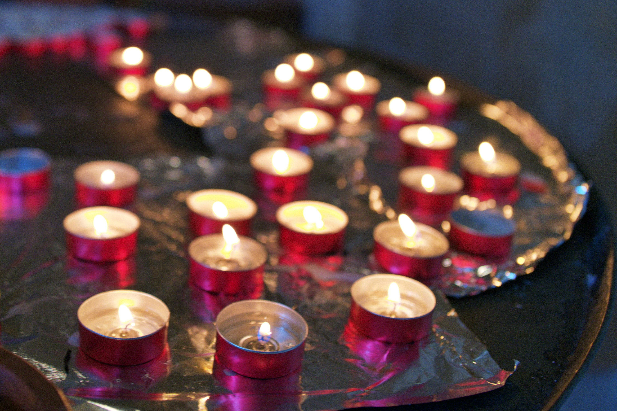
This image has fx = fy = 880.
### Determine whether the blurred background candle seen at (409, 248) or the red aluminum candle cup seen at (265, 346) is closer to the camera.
The red aluminum candle cup

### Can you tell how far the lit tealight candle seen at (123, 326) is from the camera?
37.3 cm

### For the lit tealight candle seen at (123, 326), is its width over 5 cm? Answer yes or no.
No

